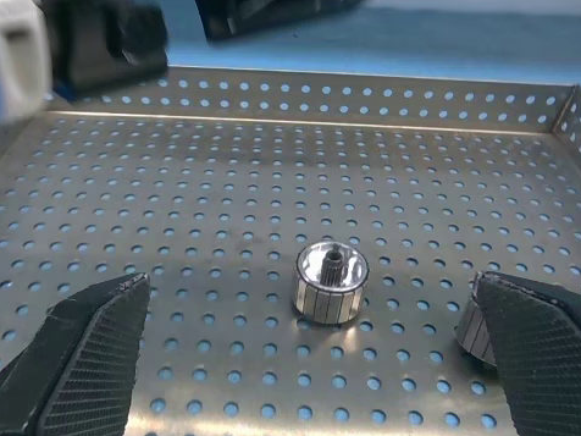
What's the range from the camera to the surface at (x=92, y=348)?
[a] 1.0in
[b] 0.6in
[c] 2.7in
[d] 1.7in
c

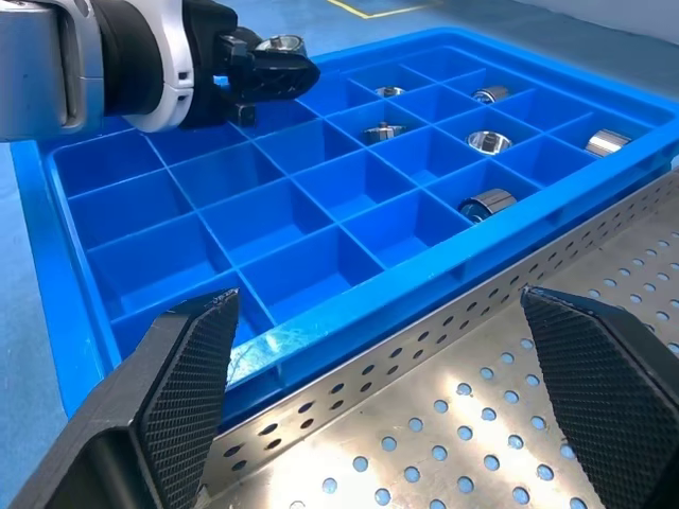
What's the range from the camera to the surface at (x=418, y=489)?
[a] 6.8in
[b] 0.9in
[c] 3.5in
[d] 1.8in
a

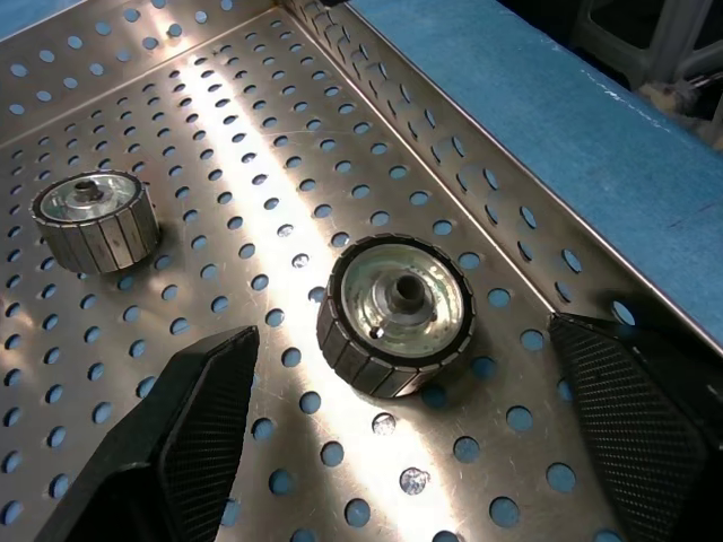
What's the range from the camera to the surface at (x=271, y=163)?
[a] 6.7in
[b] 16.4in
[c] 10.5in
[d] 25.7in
a

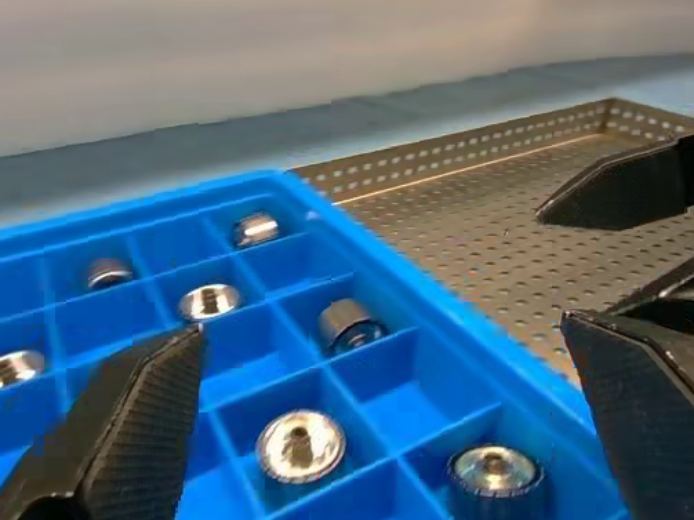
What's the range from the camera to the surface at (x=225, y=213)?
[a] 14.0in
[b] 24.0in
a

